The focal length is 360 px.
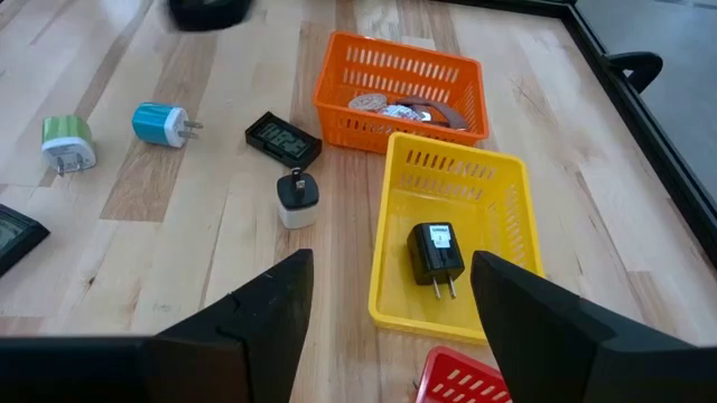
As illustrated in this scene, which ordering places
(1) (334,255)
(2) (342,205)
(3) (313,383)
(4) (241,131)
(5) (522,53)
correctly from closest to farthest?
(3) (313,383) < (1) (334,255) < (2) (342,205) < (4) (241,131) < (5) (522,53)

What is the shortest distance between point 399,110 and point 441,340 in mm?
200

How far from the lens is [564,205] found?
35.3 centimetres

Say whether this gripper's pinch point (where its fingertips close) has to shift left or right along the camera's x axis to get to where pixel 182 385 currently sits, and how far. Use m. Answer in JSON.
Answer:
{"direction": "left", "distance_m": 0.031}

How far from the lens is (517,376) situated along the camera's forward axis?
8.1 centimetres

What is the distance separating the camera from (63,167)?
0.285m

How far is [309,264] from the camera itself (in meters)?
0.097

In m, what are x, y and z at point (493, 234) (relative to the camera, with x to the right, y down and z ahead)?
(0.113, 0.026, 0.306)

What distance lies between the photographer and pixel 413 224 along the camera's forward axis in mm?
312

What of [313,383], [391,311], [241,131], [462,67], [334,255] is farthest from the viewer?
[462,67]

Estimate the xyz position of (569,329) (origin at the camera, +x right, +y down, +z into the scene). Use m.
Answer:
(0.037, 0.022, 0.064)

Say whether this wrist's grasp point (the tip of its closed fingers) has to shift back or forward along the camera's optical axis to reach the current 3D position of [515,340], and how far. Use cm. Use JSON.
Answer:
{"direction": "back", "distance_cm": 2.8}

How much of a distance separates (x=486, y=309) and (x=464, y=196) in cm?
24.6

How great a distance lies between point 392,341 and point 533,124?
11.93 inches

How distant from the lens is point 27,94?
1.081ft

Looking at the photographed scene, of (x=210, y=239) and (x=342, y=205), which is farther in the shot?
(x=342, y=205)

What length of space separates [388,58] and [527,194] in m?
0.197

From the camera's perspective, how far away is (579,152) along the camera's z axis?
1.316ft

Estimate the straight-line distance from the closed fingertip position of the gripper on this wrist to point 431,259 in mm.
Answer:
158

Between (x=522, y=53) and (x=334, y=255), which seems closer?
(x=334, y=255)

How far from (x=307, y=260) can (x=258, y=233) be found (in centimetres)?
20.2

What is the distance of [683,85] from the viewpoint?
2.128 metres

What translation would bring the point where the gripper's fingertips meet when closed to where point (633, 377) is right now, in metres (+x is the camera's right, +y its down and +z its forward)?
(0.028, 0.006, -0.058)

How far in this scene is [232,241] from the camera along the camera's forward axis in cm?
28.0

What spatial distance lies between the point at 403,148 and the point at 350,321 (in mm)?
142

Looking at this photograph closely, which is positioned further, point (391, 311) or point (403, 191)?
point (403, 191)

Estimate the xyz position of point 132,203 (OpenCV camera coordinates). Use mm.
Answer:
(-179, 0, 285)
